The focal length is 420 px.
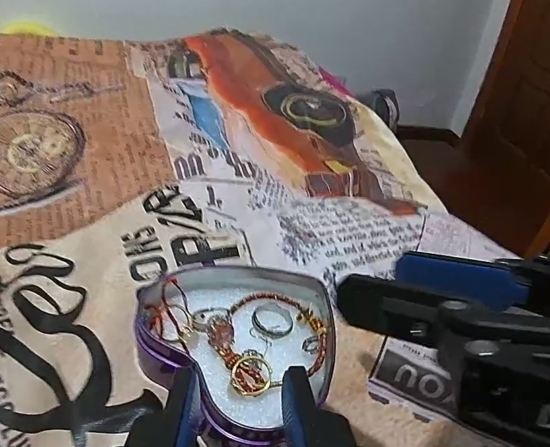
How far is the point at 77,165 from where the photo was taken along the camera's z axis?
0.413m

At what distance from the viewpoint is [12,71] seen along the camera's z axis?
1.469 ft

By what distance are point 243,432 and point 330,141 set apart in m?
0.532

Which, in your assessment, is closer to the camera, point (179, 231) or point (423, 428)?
point (423, 428)

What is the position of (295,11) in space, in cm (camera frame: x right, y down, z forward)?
(8.6, -78.8, 139.4)

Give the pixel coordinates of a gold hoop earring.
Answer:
[250,372]

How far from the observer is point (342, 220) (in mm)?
323

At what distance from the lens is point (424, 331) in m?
0.109

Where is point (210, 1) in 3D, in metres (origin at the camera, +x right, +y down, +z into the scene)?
(-0.201, -0.760, 1.247)

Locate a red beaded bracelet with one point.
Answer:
(307, 315)

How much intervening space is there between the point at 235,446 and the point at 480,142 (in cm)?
215.4

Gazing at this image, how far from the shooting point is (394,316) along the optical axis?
0.121 metres

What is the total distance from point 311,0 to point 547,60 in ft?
3.614

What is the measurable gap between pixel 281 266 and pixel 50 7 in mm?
1244

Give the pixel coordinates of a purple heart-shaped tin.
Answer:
[169, 357]

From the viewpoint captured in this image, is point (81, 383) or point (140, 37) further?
point (140, 37)

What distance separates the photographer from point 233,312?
20.6 centimetres

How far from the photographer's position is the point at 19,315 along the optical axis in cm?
20.6

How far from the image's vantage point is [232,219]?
1.161ft

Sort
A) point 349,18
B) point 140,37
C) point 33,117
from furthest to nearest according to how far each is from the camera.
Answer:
point 349,18, point 140,37, point 33,117
